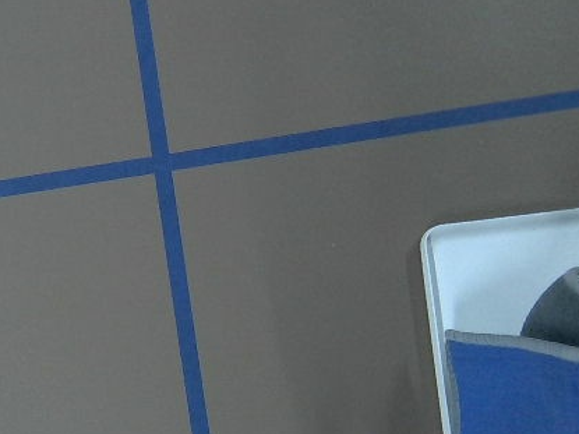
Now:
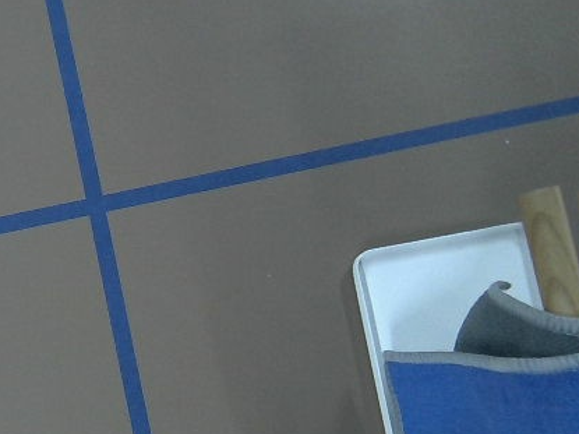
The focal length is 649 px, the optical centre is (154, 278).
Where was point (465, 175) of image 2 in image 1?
[548, 152]
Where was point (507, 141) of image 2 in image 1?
out of view
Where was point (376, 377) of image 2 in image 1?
[435, 356]
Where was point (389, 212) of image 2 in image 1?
[464, 187]
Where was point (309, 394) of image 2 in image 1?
[364, 367]
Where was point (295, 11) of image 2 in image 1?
out of view
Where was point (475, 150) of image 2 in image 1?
[561, 126]
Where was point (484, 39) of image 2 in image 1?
out of view
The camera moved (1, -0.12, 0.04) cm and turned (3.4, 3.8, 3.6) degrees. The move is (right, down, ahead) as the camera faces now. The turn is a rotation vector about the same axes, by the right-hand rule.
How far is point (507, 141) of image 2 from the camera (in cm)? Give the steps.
Same point in image 1: out of view, so can't triangulate
Depth ≈ 38.2 cm
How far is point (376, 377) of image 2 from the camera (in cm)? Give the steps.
Same point in image 1: (435, 356)
Lens distortion: small
With the camera's turn undone = (435, 356) rotated by (-3.4, -3.8, -3.6) degrees = (393, 377)
Parallax in x = 393 - 376 = 17 px
Pixels from centre = 393 - 154 = 239 px
Depth = (focal length · move right - pixels from centre · move ahead) / parallax = (649 · 1 - 239 · 0.04) / 17 = (649 - 9.56) / 17 = 639.44 / 17 = 37.6 cm
